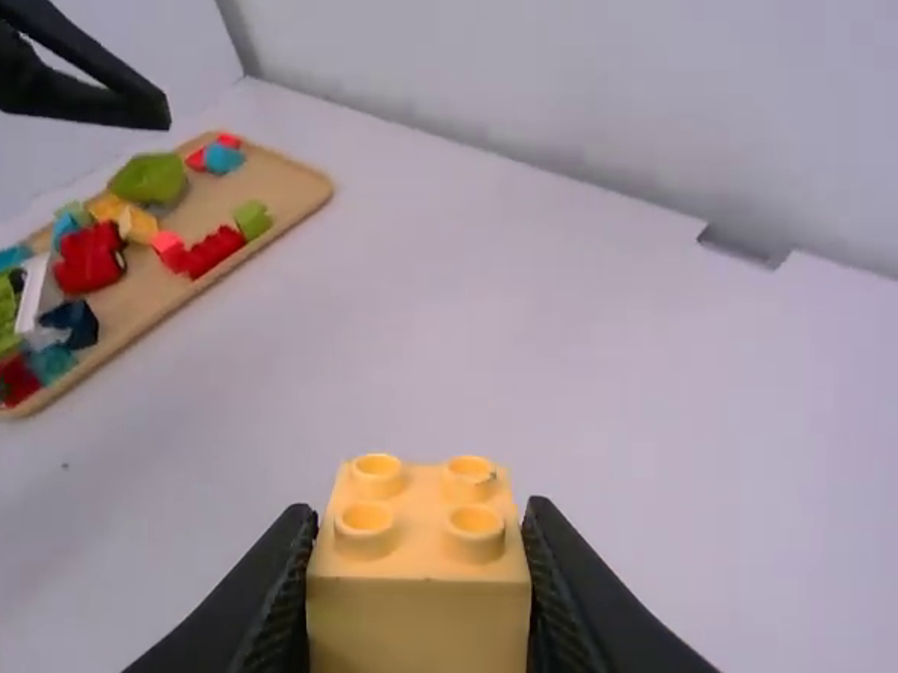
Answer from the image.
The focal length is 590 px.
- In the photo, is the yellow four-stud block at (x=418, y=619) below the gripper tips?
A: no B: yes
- B
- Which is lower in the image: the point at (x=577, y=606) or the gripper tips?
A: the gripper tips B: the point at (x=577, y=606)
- B
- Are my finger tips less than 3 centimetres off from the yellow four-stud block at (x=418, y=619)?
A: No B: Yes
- B
